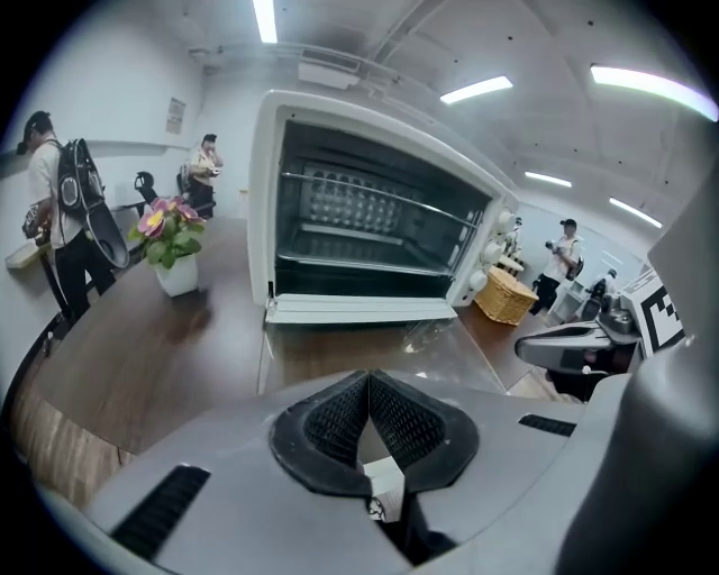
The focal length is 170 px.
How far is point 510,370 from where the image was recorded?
0.24 m

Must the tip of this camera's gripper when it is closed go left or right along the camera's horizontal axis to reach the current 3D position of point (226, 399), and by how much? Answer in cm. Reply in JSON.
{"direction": "left", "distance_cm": 14.6}

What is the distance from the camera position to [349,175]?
337mm

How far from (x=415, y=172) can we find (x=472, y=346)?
0.32 m

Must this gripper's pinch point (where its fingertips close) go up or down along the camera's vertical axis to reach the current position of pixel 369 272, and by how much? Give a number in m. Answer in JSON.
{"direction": "up", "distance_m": 0.075}

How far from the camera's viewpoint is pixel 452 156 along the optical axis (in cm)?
17.1

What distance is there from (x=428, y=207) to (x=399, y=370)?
0.729ft

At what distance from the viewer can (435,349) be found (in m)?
0.26

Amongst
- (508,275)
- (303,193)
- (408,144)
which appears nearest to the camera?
(408,144)

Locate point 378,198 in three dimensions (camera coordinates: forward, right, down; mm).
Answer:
(406, 32, -225)

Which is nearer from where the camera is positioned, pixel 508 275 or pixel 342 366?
pixel 342 366

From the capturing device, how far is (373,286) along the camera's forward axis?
0.28m

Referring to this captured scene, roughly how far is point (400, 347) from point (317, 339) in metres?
0.12

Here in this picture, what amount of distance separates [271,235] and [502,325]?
53.2cm

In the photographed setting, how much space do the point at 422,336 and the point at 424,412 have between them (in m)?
0.23

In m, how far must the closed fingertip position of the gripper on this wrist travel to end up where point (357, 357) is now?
0.11

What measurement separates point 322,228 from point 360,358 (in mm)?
304

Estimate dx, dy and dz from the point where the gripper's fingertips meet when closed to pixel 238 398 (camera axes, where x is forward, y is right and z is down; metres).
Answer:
(0.018, -0.134, 0.059)

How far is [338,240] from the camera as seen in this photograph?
380 mm

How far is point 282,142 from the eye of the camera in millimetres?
130

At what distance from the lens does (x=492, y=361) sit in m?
0.26

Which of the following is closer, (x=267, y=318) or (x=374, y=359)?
(x=267, y=318)

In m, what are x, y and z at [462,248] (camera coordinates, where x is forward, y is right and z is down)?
(0.295, 0.184, -0.071)

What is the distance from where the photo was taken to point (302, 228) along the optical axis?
360 mm

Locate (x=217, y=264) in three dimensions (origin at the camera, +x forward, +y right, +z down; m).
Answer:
(0.303, -0.323, -0.047)

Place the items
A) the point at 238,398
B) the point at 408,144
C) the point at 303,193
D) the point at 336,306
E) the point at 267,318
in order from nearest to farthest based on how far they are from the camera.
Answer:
the point at 238,398, the point at 408,144, the point at 267,318, the point at 336,306, the point at 303,193

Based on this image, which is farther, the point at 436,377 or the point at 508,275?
the point at 508,275
